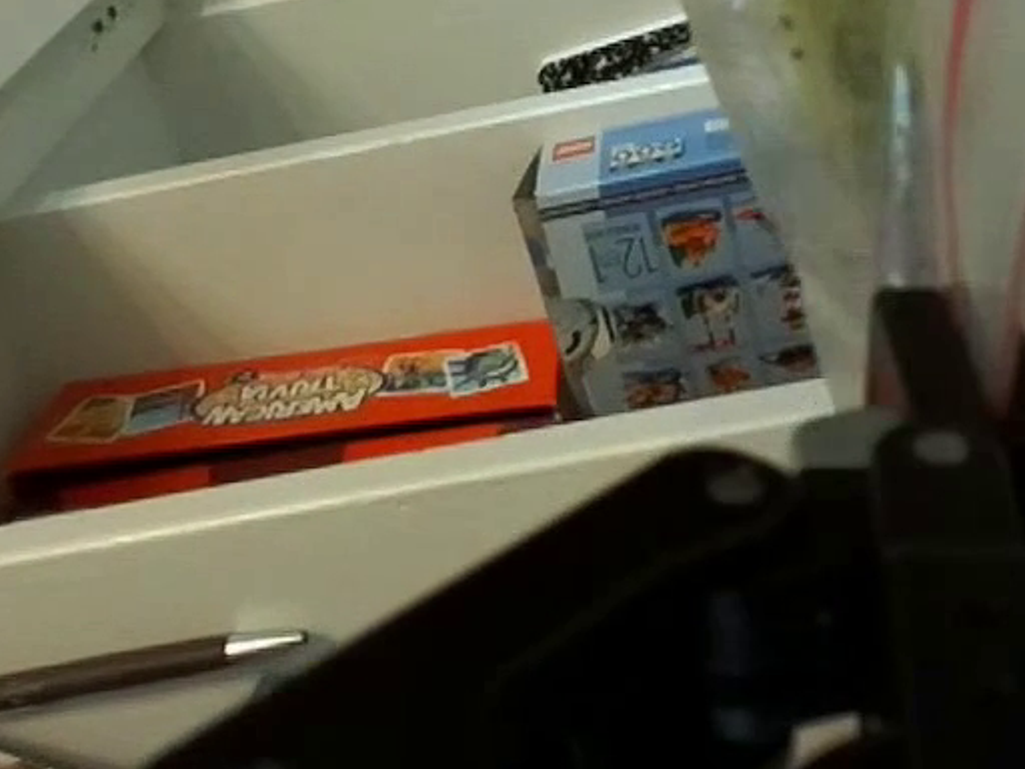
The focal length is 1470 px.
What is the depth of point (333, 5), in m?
1.001
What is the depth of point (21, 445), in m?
0.742
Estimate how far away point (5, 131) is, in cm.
75.7
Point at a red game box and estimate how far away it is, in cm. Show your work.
Position in the image: (171, 431)
Edge pixels: (12, 455), (558, 369)
Span in the image = √((558 - 12)² + (455 - 369)²) = 553 px
Actual span ≈ 27.5 cm
Depth = focal length × actual span / span in the image = 1470 × 27.5 / 553 = 73.1 cm
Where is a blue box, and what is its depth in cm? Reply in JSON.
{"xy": [661, 261], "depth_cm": 67.2}
